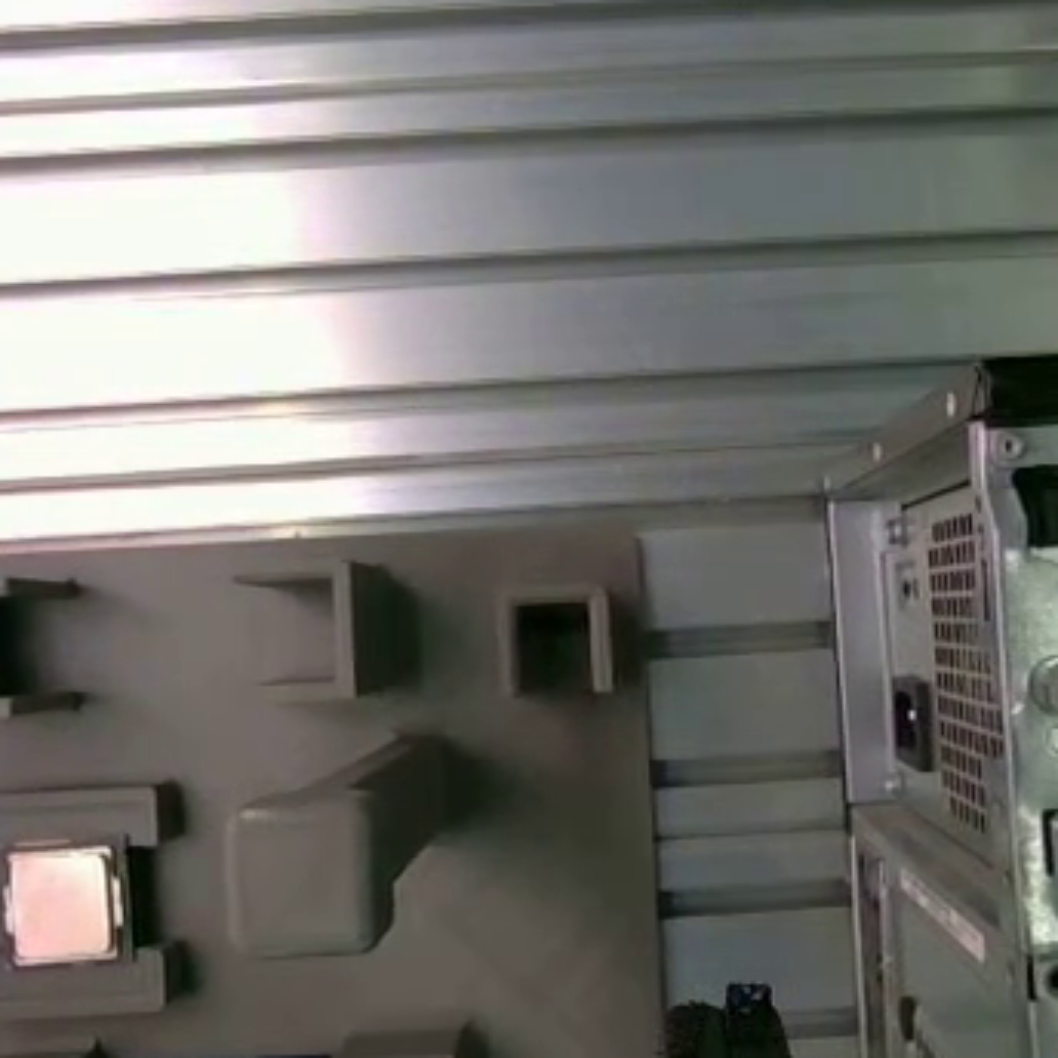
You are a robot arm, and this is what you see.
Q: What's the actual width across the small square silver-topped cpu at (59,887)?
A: Looks like 3.4 centimetres.
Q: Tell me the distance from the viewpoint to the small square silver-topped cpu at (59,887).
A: Its depth is about 35.1 centimetres.
